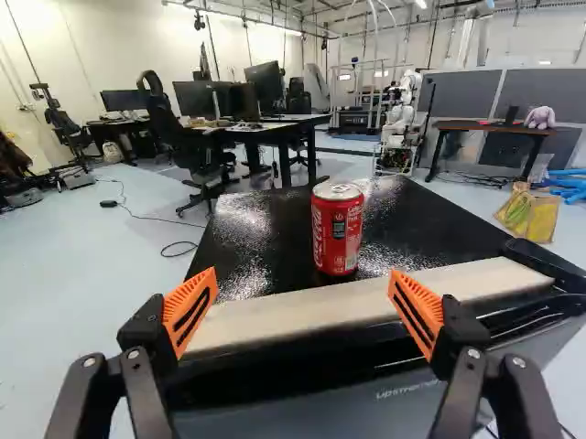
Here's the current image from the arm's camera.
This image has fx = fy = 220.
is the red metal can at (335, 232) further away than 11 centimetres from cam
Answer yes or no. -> Yes
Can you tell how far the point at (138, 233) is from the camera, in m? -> 1.961 metres.
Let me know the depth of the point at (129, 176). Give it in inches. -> It's about 141.7 inches away.
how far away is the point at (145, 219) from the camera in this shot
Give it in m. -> Maybe 2.194 metres.
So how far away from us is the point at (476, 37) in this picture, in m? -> 2.767 metres, roughly.
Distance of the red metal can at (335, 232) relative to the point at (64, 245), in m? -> It's about 2.641 metres.
